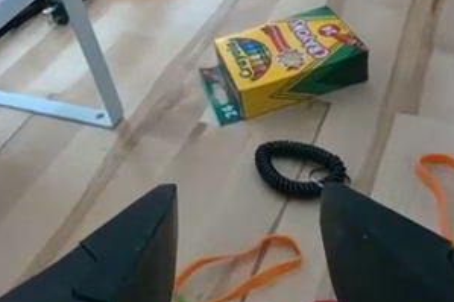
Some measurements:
Exceeds 0.033 metres in width: the black coil? Return a boolean.
true
How long is it, the yellow-and-green crayon box @ <292, 58>, in meters? Leave out the unit.
0.121
